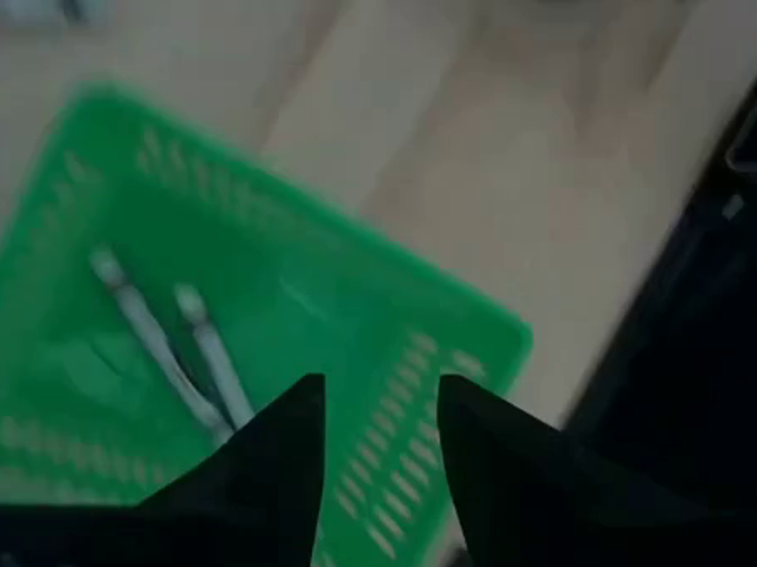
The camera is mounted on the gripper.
Using the gripper's own axes, the move from the fingertips to the green tray at 156,411 is 7.4 cm left, 4.5 cm down and 7.1 cm forward.
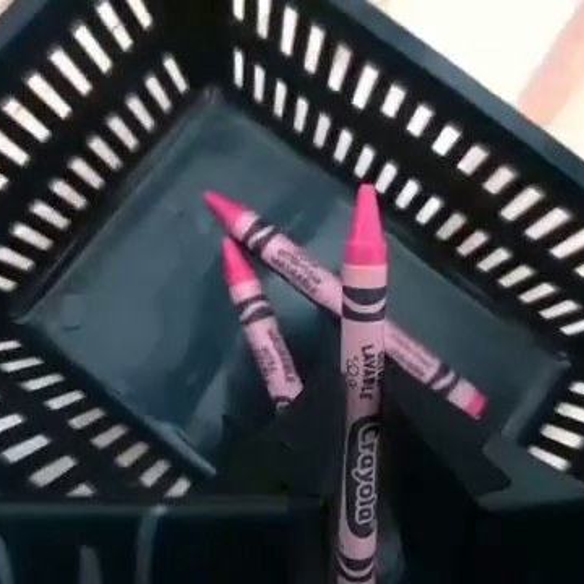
Using the gripper's own axes, the move from the fingertips to the black tray at 46,180 is 7.3 cm left, 3.8 cm up and 2.8 cm forward.
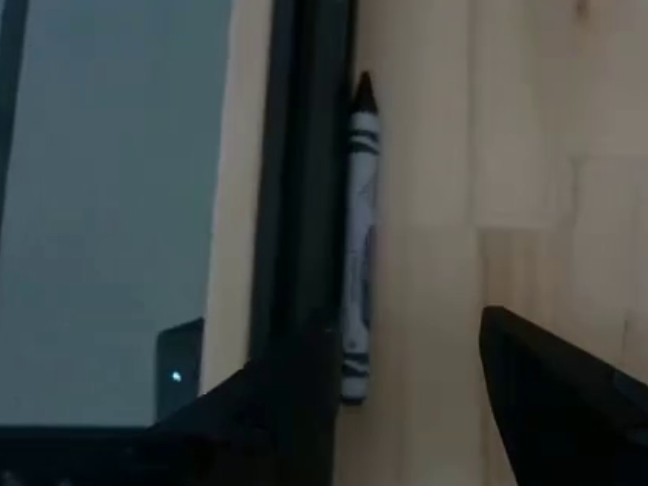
Using the gripper's own axes, the move from the fingertips to the dark rail at 298,177 is 2.8 cm left, 2.9 cm up and 2.2 cm forward.
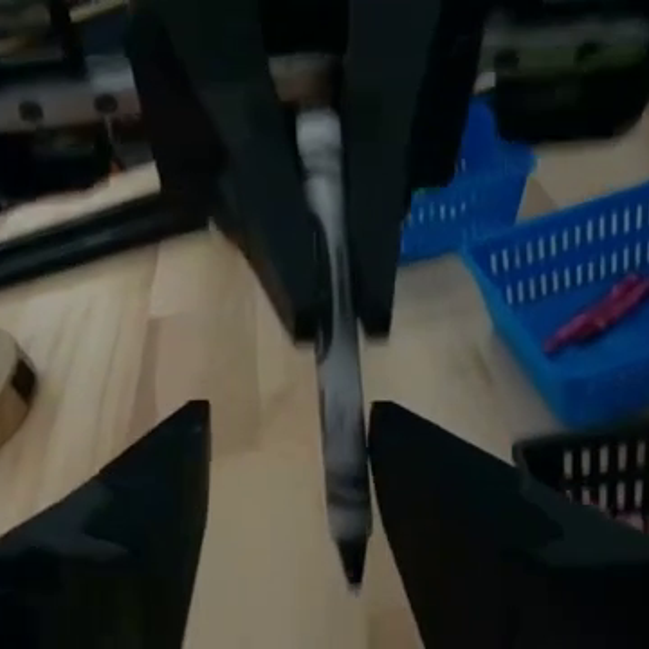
Using the gripper's own axes, the move from the fingertips to the crayon at 332,343 is 0.6 cm right, 1.9 cm up and 0.2 cm back.
